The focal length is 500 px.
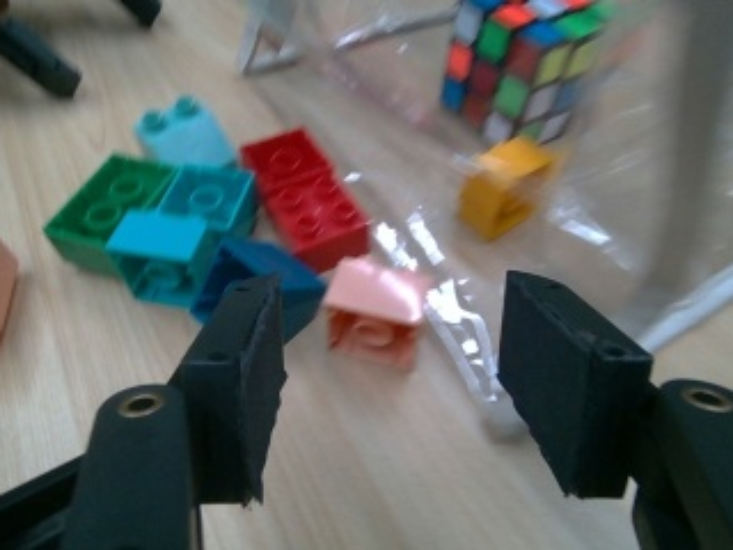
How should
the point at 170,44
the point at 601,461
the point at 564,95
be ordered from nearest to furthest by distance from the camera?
the point at 601,461 < the point at 564,95 < the point at 170,44

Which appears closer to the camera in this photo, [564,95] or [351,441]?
[351,441]

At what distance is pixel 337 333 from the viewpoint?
0.571 ft

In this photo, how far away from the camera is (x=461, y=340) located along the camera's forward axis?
7.31 inches

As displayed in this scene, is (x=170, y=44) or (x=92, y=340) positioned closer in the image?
(x=92, y=340)

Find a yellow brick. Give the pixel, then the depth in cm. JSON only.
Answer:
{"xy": [502, 191], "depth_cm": 19.4}

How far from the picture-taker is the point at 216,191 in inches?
7.87

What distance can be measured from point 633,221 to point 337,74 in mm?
178

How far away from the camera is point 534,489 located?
0.155 m

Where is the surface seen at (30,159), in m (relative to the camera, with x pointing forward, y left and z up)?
(0.240, 0.166, 0.057)

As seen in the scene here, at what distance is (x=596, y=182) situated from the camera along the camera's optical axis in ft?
0.791

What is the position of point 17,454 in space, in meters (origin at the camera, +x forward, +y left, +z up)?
(0.155, 0.112, -0.057)

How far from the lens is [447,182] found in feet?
0.779

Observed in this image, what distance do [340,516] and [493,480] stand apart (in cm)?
4.9

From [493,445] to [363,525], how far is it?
0.160ft

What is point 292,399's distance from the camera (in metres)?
0.170

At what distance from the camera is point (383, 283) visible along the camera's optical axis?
0.161m

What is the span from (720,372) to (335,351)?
0.139 meters
